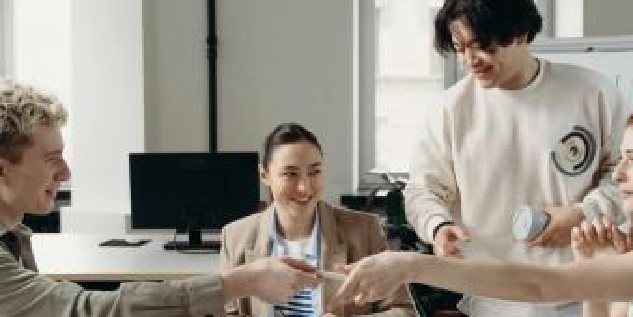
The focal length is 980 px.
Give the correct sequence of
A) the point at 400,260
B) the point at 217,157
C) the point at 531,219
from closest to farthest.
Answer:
1. the point at 400,260
2. the point at 531,219
3. the point at 217,157

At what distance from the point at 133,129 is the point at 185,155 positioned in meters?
1.21

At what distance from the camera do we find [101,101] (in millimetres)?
5385

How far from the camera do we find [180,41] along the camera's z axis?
5.53 m

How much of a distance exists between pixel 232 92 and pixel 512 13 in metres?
3.39

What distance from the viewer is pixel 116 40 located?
5345 millimetres

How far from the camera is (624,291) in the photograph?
179cm

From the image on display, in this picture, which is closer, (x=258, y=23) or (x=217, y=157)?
(x=217, y=157)

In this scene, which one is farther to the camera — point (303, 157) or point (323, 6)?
point (323, 6)

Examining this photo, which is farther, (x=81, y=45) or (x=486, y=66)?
(x=81, y=45)

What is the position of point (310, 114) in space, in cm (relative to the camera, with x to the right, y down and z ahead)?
(-3, -25, 561)

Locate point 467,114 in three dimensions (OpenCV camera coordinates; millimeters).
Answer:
(389, -113, 2505)

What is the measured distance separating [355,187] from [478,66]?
343 centimetres

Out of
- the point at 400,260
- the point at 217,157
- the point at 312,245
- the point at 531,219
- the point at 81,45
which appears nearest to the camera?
the point at 400,260

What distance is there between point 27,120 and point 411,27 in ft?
14.0

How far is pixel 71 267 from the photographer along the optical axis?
3821 mm

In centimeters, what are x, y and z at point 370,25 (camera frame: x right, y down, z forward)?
(33, -82, 596)

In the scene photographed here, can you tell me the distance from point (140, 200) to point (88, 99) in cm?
128

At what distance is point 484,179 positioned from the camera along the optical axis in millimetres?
2435

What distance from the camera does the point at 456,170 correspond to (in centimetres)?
250

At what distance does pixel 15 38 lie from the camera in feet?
20.4

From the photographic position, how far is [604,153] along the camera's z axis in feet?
7.93

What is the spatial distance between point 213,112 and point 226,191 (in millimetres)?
1391
